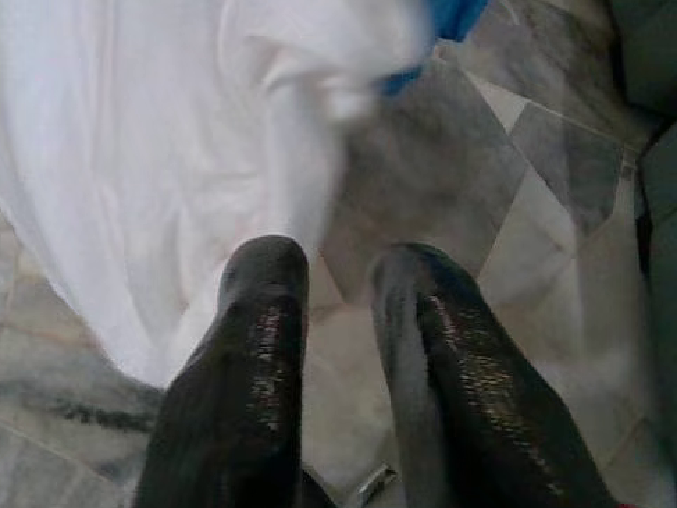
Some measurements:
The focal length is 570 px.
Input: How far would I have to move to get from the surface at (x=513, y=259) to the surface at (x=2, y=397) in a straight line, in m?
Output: 0.765 m or so.
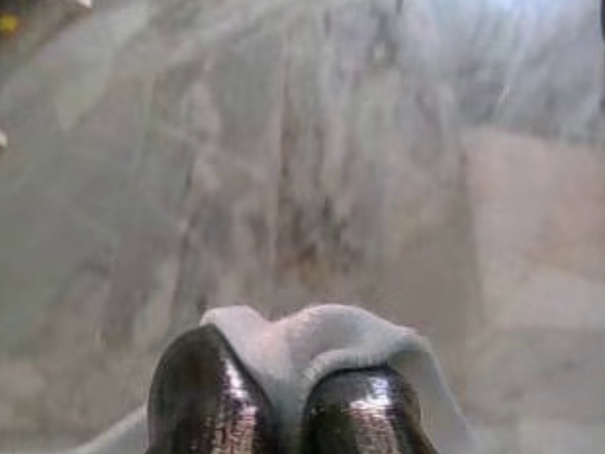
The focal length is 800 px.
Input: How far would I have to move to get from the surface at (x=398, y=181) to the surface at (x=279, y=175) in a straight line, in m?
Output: 0.212 m or so.
